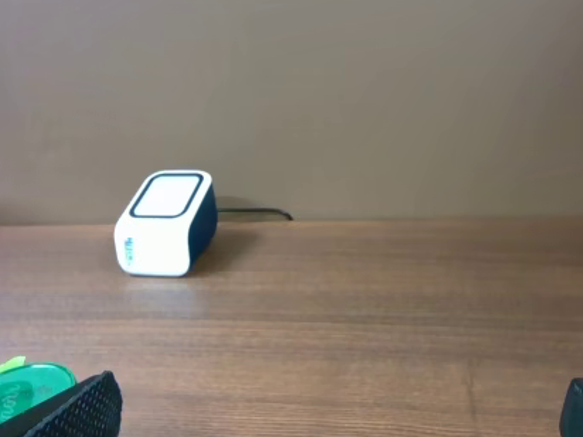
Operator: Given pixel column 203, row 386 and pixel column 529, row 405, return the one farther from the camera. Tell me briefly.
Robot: Pixel column 203, row 386 is further.
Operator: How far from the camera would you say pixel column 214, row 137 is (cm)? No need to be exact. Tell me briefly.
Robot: It's roughly 63 cm from the lens.
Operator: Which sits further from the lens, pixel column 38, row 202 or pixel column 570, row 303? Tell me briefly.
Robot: It's pixel column 38, row 202.
